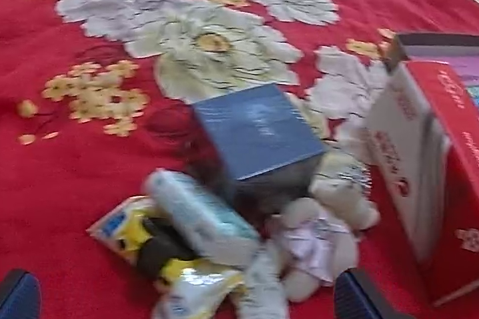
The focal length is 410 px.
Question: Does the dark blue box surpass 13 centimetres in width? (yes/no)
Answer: No

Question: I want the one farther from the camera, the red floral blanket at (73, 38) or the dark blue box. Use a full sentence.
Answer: Between the red floral blanket and the dark blue box, the object deeper in the scene is the red floral blanket.

